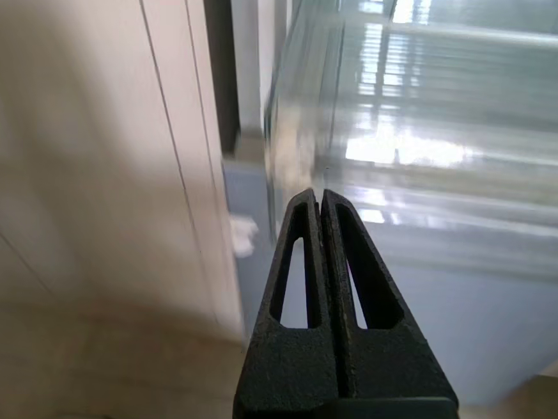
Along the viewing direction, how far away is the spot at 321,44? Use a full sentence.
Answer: In this image, the depth of the spot at 321,44 is roughly 0.493 m.
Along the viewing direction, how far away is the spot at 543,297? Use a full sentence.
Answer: In this image, the depth of the spot at 543,297 is roughly 0.632 m.
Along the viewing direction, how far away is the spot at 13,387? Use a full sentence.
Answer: In this image, the depth of the spot at 13,387 is roughly 1.142 m.
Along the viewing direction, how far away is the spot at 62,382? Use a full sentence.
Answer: In this image, the depth of the spot at 62,382 is roughly 1.145 m.
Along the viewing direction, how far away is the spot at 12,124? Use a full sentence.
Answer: In this image, the depth of the spot at 12,124 is roughly 0.634 m.
